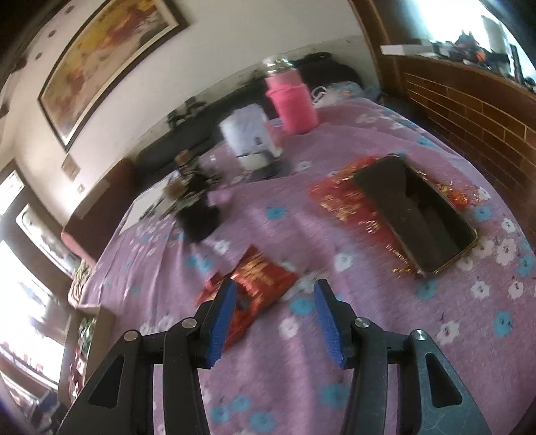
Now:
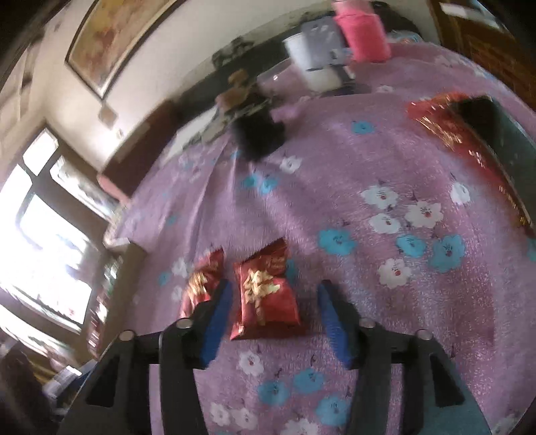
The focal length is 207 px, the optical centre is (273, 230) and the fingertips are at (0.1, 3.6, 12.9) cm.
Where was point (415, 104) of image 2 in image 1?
[319, 185]
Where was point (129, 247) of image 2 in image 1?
[101, 311]
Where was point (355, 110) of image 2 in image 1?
[272, 195]
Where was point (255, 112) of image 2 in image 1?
[193, 203]
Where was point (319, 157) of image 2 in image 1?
[242, 240]
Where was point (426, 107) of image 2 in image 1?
[331, 184]
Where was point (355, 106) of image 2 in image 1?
[273, 191]
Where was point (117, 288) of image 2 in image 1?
[93, 347]
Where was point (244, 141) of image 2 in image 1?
[186, 225]
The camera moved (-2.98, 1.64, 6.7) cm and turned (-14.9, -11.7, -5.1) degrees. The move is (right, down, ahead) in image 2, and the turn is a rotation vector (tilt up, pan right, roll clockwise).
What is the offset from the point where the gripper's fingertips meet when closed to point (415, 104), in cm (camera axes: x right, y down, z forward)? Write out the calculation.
Match in image 1: (319, 185)
Lens distortion: too large to triangulate
Depth ≈ 14.0 cm
Right of the camera ≈ 14.1 cm
Down from the camera ≈ -12.5 cm
Offset = (right, down, depth) - fingertips = (14.1, -12.5, 14.0) - (0.1, 3.6, 12.9) = (14.0, -16.1, 1.1) cm
Between the fingers? no
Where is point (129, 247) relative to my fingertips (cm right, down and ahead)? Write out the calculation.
Match in image 1: (101, 311)
Lens distortion: too large to triangulate
Depth ≈ 25.9 cm
Right of the camera ≈ -21.9 cm
Down from the camera ≈ 2.6 cm
Offset = (right, down, depth) - fingertips = (-21.9, 2.6, 25.9) - (0.1, 3.6, 12.9) = (-22.0, -1.0, 13.0) cm
Between the fingers? no
